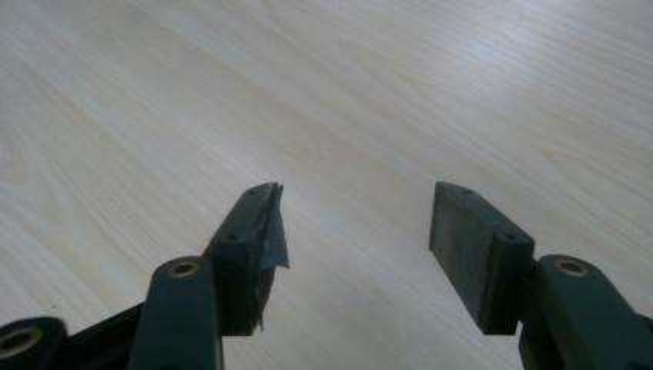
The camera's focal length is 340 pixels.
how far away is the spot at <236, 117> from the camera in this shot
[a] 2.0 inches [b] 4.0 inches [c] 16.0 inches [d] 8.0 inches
d
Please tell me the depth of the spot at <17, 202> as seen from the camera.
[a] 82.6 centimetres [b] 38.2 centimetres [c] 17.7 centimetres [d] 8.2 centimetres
c
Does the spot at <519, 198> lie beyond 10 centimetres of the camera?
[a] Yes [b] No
a
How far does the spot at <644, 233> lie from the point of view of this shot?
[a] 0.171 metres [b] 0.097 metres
a
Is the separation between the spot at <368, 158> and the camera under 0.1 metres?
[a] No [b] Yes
a
